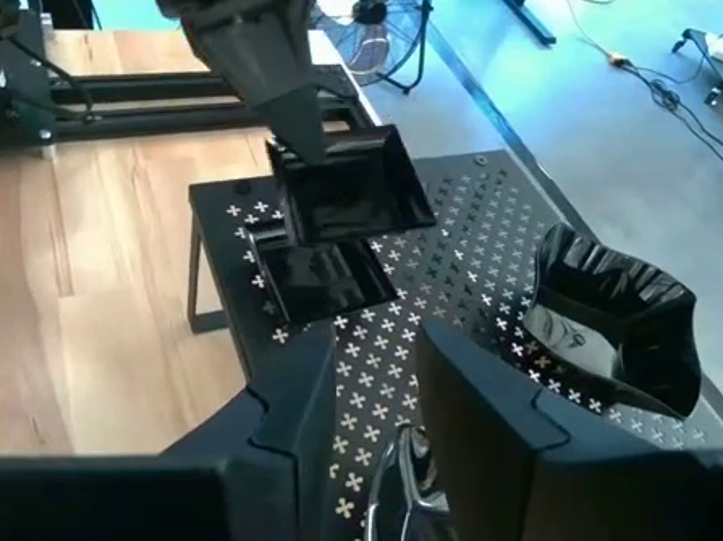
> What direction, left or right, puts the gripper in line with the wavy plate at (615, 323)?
Pretty sure it's right.
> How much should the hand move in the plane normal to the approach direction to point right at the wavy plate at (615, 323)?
Go 5.6 inches to the right and 3.2 inches down.
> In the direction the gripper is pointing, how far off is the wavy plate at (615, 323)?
About 6.1 inches along the axis.
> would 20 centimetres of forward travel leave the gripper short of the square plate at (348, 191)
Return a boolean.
False
